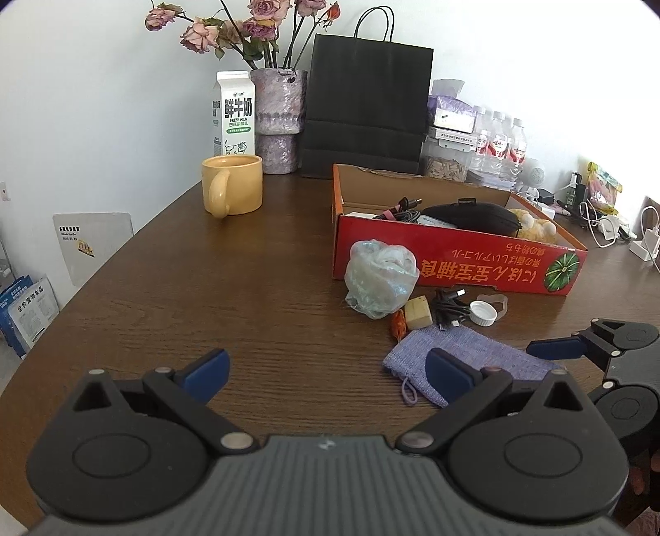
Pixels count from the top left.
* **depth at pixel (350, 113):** 582 millimetres
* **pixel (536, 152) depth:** 686 millimetres
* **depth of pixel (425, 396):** 201 millimetres
